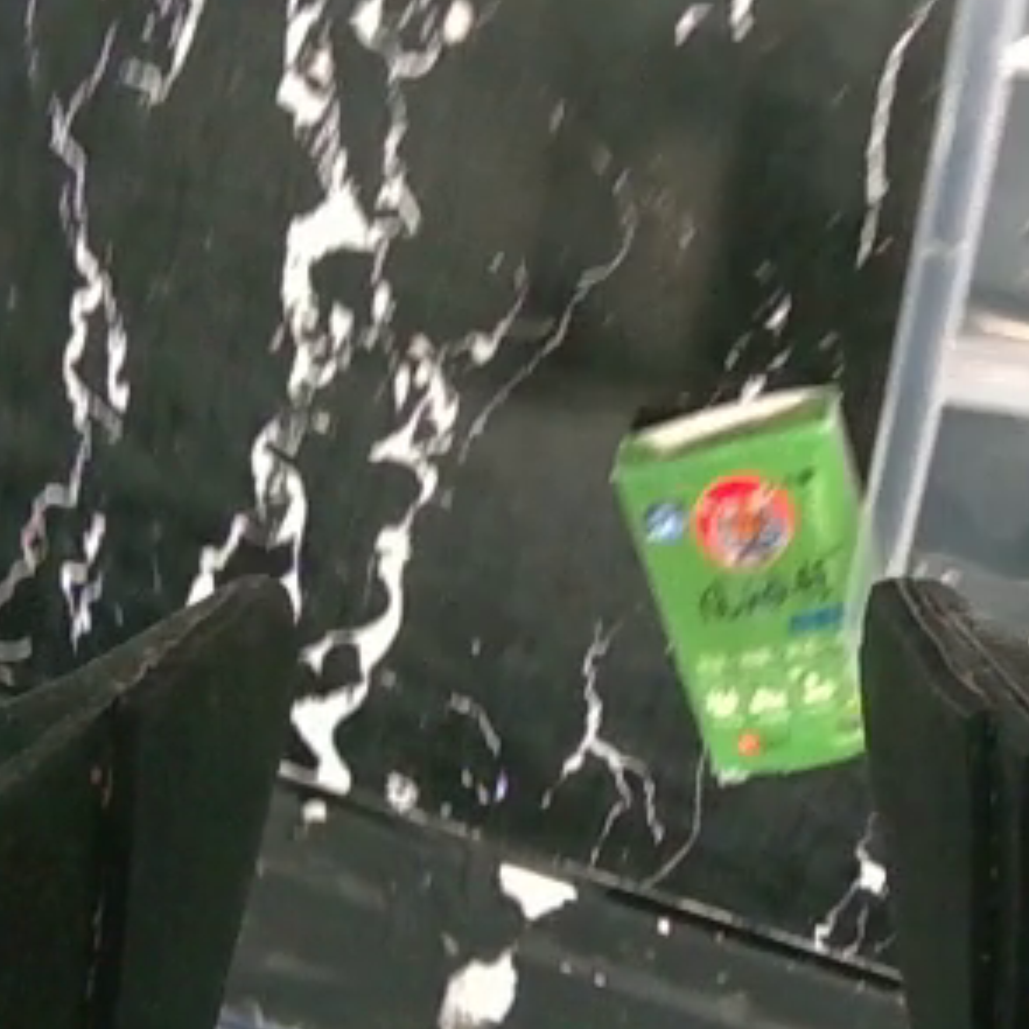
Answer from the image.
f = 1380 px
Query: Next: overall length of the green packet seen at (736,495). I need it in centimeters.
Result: 6.0 centimetres
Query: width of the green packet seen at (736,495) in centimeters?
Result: 3.2 centimetres
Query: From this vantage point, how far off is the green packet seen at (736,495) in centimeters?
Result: 20.8 centimetres
